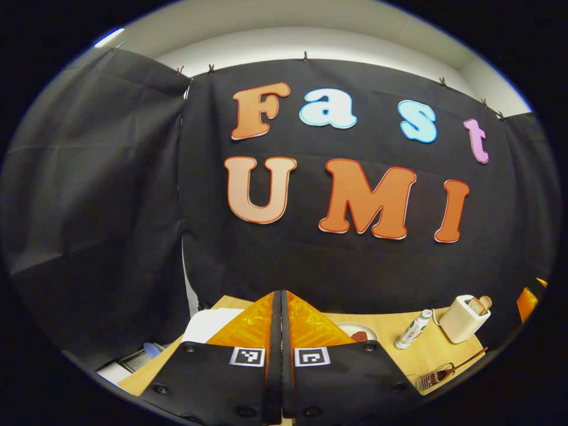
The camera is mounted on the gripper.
Input: How far from the camera would you say point (364, 342) is?
(A) 0.7 in
(B) 2.4 in
(C) 0.4 in
(D) 1.3 in
Output: B
Input: Which object, point (128, 262) or point (213, 83), has more distance to the camera?
(A) point (213, 83)
(B) point (128, 262)
Output: A
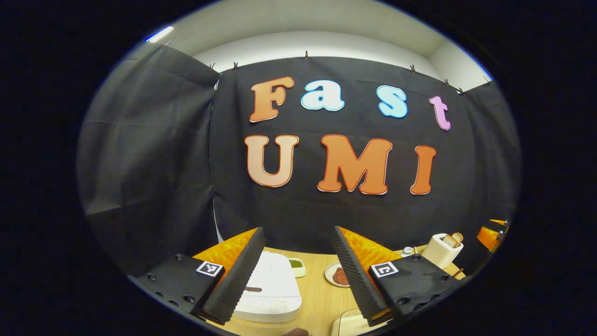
Input: How far from the camera would you say point (298, 67) is?
(A) 27.9 in
(B) 13.8 in
Output: A
Input: Which object, point (205, 260) or point (305, 106), has more distance to the camera?
(A) point (305, 106)
(B) point (205, 260)
Output: A
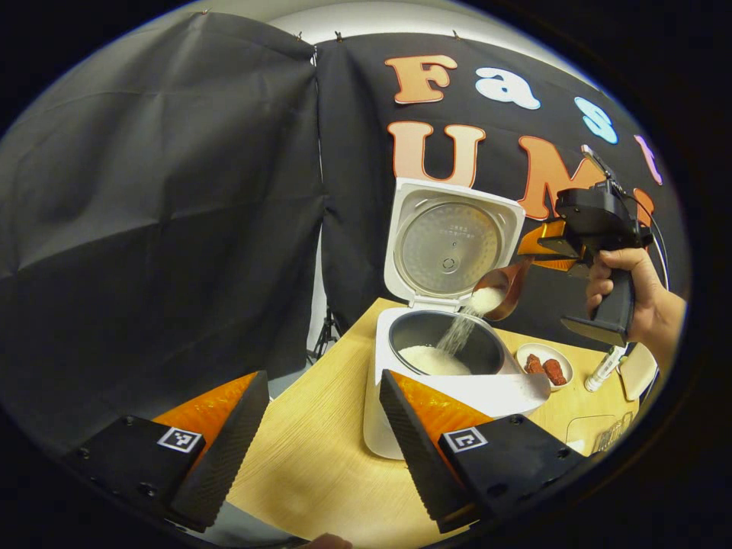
Input: How far from the camera would you say point (264, 349) is?
(A) 138.7 in
(B) 34.3 in
(C) 69.0 in
(D) 278.8 in
Output: B
Input: Which object, point (219, 144) or point (385, 187), has more distance to the camera?
(A) point (219, 144)
(B) point (385, 187)
Output: B
